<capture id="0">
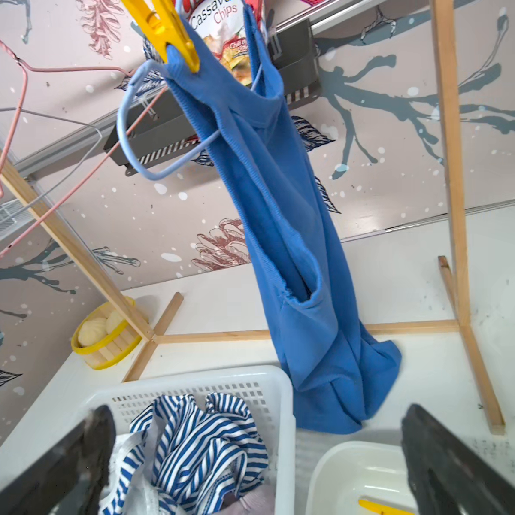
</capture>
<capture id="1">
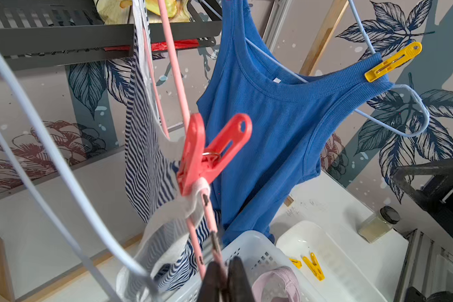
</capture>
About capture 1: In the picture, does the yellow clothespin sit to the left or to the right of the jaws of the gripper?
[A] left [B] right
[B] right
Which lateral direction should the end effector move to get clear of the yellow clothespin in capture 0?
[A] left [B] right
[B] right
